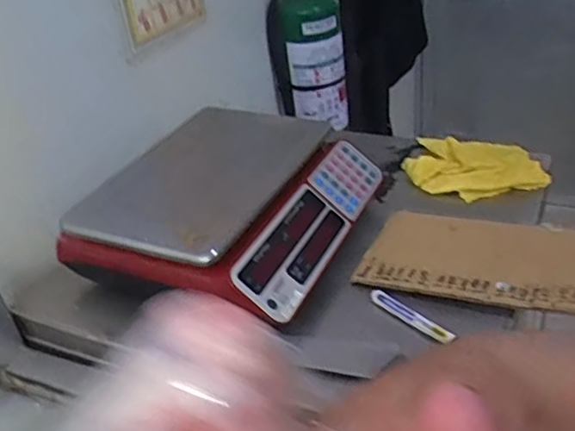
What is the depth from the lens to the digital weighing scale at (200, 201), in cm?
82.8
